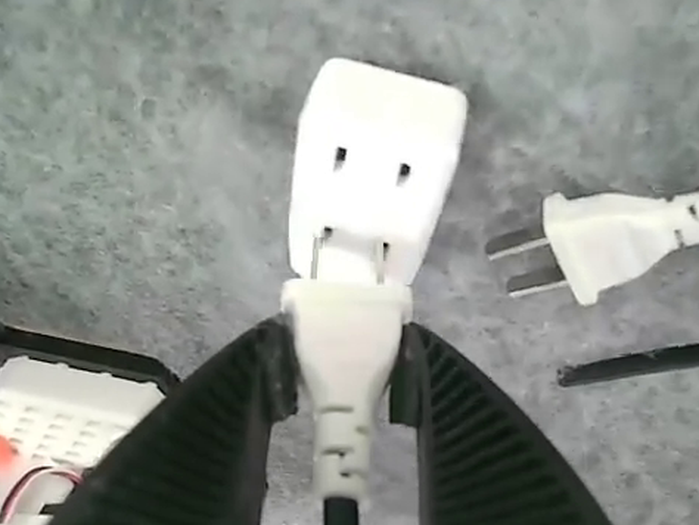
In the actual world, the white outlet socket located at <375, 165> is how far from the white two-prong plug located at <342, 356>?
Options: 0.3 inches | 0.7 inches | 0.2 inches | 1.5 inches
1.5 inches
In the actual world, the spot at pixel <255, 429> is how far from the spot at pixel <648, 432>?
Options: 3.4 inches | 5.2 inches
5.2 inches
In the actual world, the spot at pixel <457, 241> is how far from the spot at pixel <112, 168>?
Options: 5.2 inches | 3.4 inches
3.4 inches
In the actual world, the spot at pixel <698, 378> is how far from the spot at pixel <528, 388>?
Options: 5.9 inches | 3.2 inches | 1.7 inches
1.7 inches
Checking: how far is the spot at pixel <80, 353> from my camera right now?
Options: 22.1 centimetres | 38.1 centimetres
22.1 centimetres
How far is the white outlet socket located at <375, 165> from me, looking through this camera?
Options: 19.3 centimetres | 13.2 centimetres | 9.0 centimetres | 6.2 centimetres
13.2 centimetres
